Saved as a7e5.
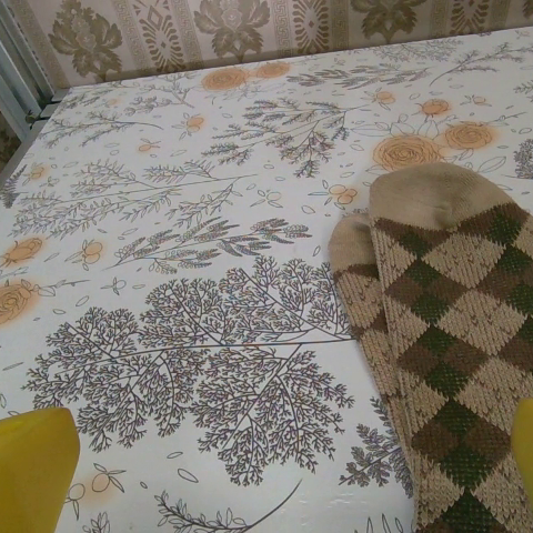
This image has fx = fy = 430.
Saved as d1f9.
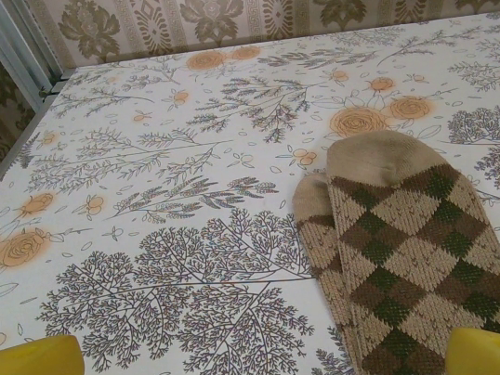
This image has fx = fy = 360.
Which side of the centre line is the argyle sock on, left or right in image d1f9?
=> right
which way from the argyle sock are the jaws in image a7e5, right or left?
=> left
